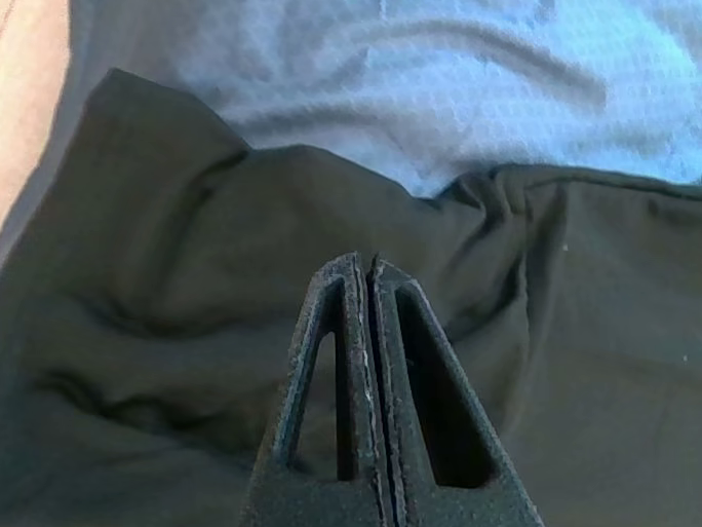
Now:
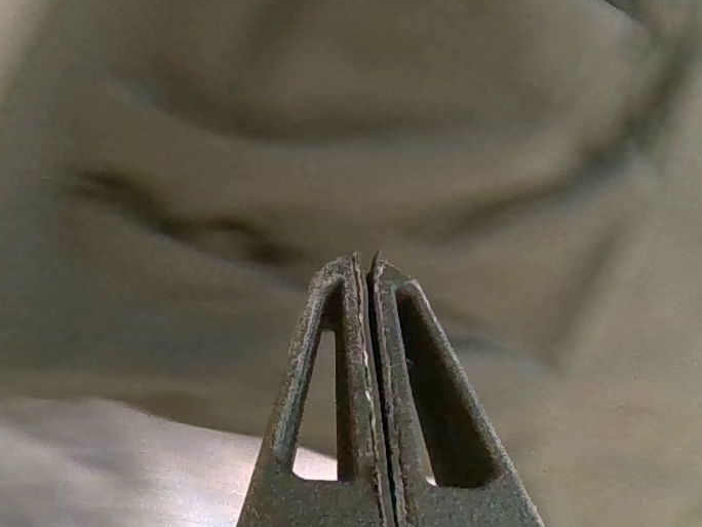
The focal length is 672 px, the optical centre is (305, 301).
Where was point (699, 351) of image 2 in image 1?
[662, 472]
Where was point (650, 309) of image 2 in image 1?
[579, 437]
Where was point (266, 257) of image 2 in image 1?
[177, 425]
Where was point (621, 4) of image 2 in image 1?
[467, 197]
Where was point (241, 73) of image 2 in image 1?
[151, 292]
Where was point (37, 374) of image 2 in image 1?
[1, 525]
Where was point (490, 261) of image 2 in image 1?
hidden
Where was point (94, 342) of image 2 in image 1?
[42, 499]
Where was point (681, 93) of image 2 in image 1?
[558, 251]
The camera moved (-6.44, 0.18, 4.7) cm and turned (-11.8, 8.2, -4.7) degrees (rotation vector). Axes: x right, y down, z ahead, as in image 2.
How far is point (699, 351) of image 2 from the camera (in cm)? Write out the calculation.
Match in image 1: (662, 472)
Lens distortion: small
Without the rotation = (662, 472) rotated by (11.8, -8.2, 4.7) degrees = (529, 346)
Disparity in x = 529 - 699 = -170 px
Pixels from centre = 529 - 305 = 224 px
Depth = (focal length × move right - pixels from centre × move ahead) / disparity = (672 × (-6.44) - 224 × 4.7) / (-170) = (-4327.68 - 1052.8) / (-170) = -5380.48 / (-170) = 31.6 cm
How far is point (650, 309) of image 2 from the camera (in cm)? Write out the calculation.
Match in image 1: (579, 437)
Lens distortion: small
Without the rotation = (579, 437) rotated by (11.8, -8.2, 4.7) degrees = (462, 310)
Disparity in x = 462 - 650 = -188 px
Pixels from centre = 462 - 305 = 157 px
Depth = (focal length × move right - pixels from centre × move ahead) / disparity = (672 × (-6.44) - 157 × 4.7) / (-188) = (-4327.68 - 737.9) / (-188) = -5065.58 / (-188) = 26.9 cm
